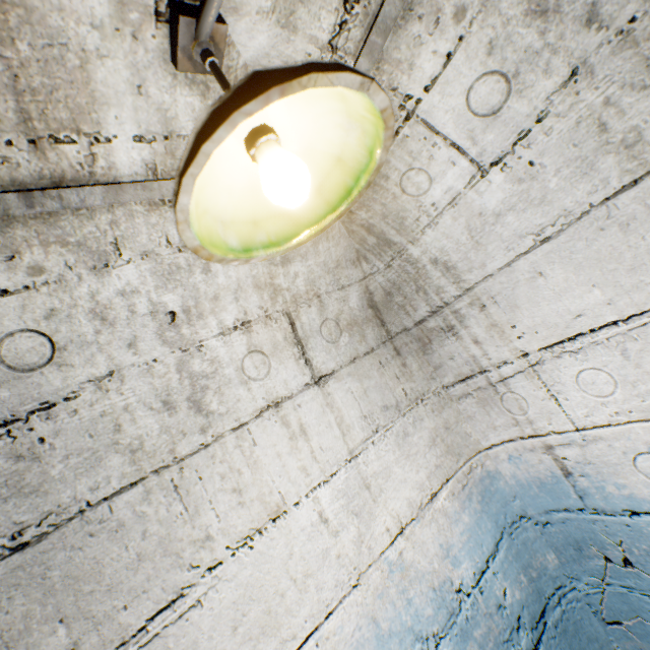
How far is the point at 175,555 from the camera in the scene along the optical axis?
95 cm

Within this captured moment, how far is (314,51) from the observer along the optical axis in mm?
902

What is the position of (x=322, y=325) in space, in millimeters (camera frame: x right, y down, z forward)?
(-11, 2, 1448)

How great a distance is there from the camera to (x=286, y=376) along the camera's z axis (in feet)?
4.27

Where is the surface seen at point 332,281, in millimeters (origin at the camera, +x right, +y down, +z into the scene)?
(35, -199, 1499)

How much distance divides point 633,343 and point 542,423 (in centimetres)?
47

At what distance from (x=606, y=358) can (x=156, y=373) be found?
1.50 meters

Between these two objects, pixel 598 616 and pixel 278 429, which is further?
pixel 598 616

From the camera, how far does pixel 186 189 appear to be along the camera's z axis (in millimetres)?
517

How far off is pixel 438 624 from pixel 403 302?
1268 mm

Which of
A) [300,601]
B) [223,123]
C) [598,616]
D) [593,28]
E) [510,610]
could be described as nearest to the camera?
[223,123]

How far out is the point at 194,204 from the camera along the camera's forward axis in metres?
0.65

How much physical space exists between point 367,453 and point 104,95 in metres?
1.39

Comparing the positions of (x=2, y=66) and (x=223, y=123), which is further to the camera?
(x=2, y=66)

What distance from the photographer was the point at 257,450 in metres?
1.16

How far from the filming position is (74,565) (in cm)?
85

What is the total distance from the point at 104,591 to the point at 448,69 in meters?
1.73

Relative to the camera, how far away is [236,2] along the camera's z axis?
75 cm

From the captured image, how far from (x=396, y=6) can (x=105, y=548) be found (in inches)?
63.9

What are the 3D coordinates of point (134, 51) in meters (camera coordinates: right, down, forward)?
(-0.43, -0.61, 0.73)

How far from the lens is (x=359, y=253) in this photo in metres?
1.53

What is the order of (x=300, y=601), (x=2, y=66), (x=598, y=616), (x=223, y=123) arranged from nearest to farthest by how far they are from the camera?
(x=223, y=123)
(x=2, y=66)
(x=300, y=601)
(x=598, y=616)
